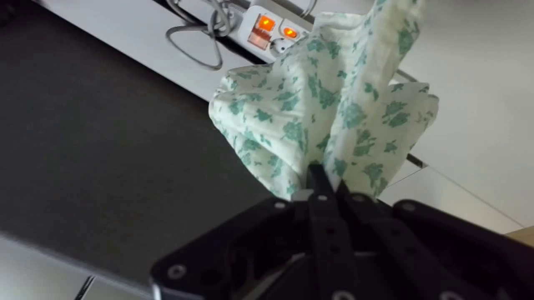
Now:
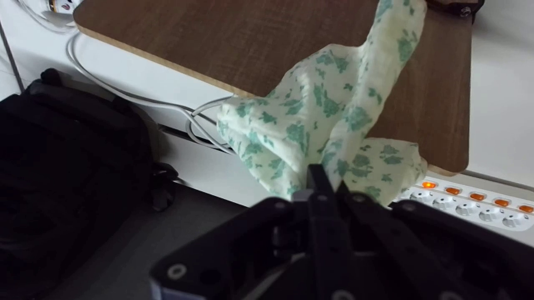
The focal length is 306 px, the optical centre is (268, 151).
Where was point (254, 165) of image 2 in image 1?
moved
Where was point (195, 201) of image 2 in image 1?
[53, 27]
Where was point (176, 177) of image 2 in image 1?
out of view
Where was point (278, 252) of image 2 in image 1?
on the gripper
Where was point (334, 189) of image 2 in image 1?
on the gripper
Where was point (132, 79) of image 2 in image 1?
out of view
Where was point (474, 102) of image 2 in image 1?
out of view
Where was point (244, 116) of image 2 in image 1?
moved
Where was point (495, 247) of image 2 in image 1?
on the gripper
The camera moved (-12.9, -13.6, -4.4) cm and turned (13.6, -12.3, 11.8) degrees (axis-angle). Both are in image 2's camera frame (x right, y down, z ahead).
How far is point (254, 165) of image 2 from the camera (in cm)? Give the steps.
Match in image 1: it moved, so can't triangulate
Depth by eye ≈ 17.6 cm
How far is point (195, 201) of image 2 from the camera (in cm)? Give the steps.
Match in image 1: (53, 27)
Lens distortion: small
With the camera's turn undone = (53, 27) rotated by (-13.6, 12.3, -11.8) degrees = (136, 147)
Parallax in x = 136 - 195 = -59 px
Pixels from centre = 136 - 268 = -132 px
Depth = (focal length * move right - pixels from centre * move ahead) / parallax = (306 * (-12.9) - (-132) * (-4.4)) / (-59) = (-3947.4 - 580.8) / (-59) = -4528.2 / (-59) = 76.7 cm
